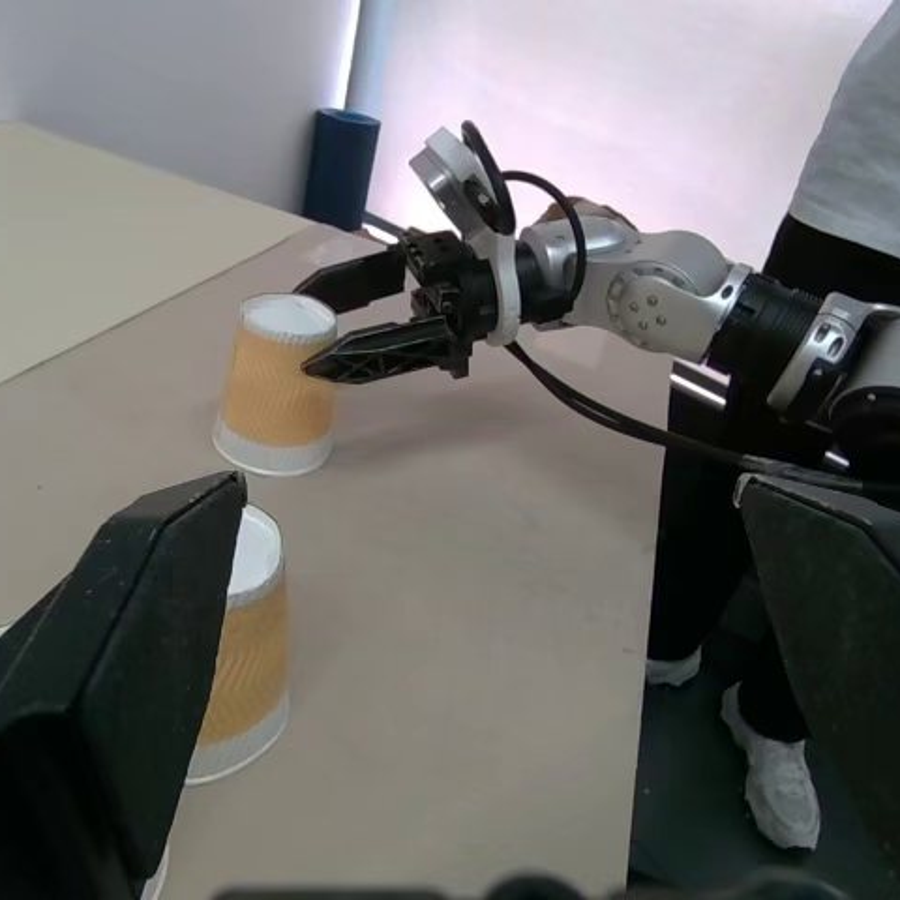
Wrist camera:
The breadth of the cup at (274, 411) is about 0.060 m.
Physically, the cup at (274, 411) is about 0.101 m in length.
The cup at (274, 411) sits 0.412 m from the camera.
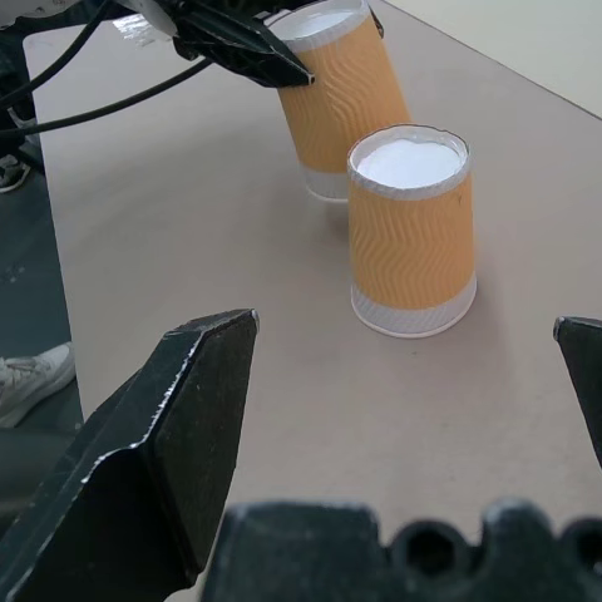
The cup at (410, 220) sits 0.219 m from the camera.
